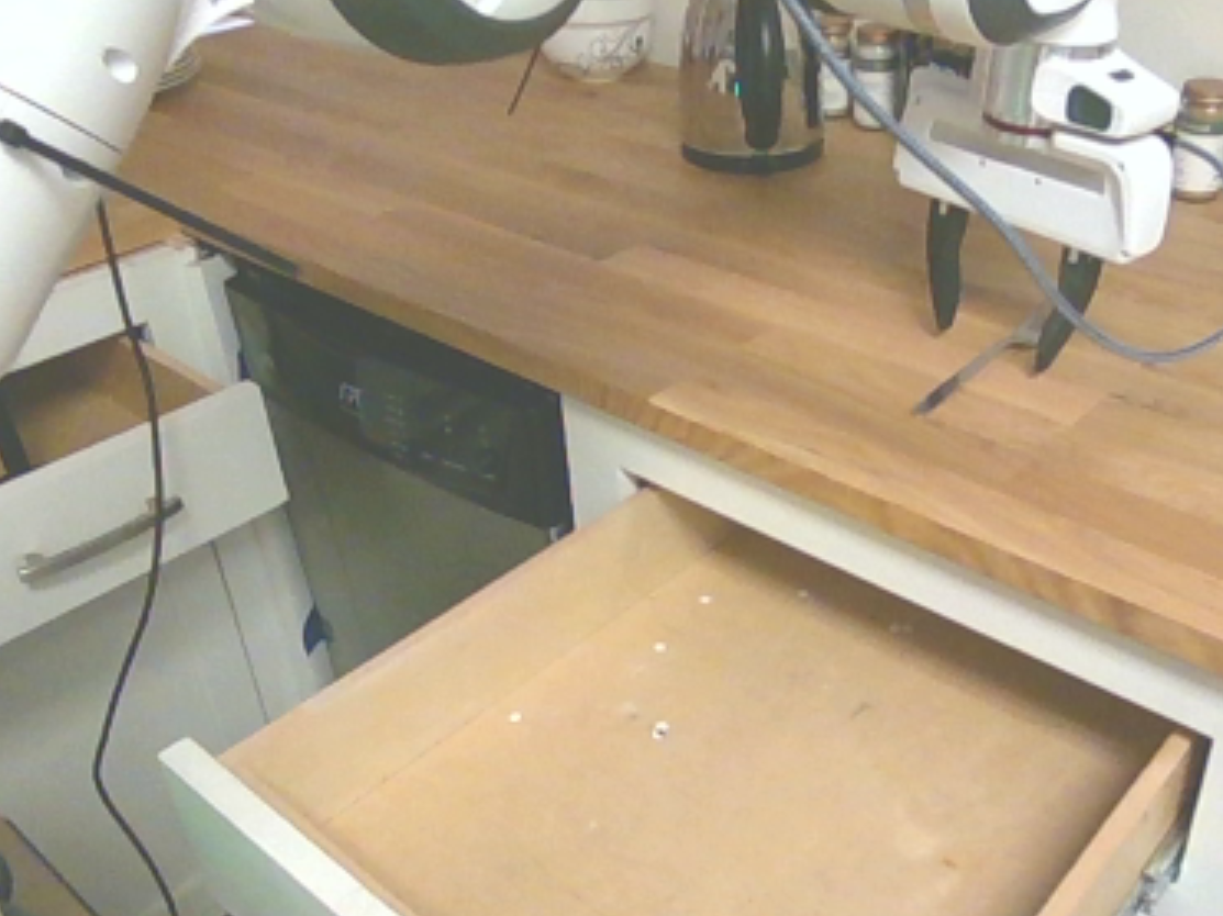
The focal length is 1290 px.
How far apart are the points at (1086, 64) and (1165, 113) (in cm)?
5.6
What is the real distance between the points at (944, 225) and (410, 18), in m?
0.566
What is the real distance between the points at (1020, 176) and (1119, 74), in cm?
8.7
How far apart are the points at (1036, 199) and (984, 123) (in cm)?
6.0
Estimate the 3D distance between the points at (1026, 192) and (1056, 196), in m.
0.023
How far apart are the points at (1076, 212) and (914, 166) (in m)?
0.133
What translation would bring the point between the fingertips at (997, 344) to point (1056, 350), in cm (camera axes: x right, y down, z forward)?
3.2, 0.8, -4.0
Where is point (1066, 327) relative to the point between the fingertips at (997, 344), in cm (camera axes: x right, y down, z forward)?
3.6, -0.6, -5.0
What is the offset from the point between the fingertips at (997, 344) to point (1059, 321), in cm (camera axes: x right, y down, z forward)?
3.0, -1.0, -5.9
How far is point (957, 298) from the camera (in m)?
0.928
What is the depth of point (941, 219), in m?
0.901
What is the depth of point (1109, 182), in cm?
78.6
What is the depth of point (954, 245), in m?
0.900
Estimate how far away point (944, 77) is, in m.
0.869
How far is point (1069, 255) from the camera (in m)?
0.832
